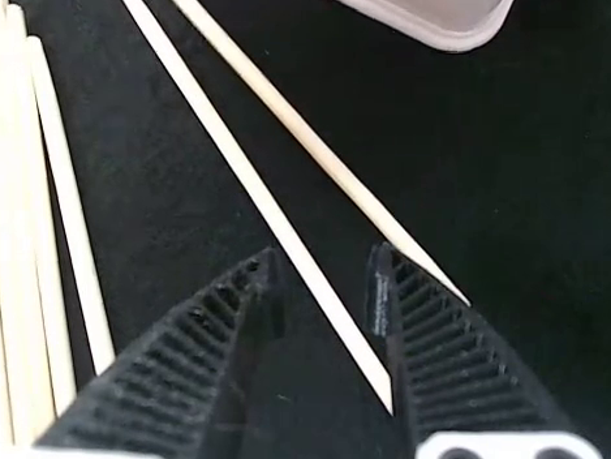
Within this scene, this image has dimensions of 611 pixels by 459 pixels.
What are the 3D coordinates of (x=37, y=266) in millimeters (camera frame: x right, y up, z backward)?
(-81, -11, -185)

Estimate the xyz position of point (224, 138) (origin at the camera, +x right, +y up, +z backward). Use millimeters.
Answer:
(-26, 29, -192)

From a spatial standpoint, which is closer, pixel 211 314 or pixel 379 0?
pixel 211 314

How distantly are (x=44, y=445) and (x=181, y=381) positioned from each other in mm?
21

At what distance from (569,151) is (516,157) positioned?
0.060ft

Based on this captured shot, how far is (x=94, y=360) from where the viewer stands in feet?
0.59

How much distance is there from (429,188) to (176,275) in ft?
0.28

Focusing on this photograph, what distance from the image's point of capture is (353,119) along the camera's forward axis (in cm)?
19.2

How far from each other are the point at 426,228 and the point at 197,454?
0.12 meters

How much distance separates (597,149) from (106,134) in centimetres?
16.1

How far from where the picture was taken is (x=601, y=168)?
0.619 feet

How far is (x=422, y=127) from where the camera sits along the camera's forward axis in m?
0.19

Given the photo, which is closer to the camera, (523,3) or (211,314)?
(211,314)

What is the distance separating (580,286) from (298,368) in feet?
0.30

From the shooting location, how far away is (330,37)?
197 millimetres

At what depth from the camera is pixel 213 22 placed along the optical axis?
0.651ft

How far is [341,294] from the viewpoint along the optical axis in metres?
0.18

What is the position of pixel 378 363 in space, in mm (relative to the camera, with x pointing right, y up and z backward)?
(22, -40, -178)

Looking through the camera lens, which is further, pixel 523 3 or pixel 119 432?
pixel 523 3

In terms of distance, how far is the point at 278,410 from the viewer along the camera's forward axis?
0.578 feet

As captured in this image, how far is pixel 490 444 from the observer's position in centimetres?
8.1
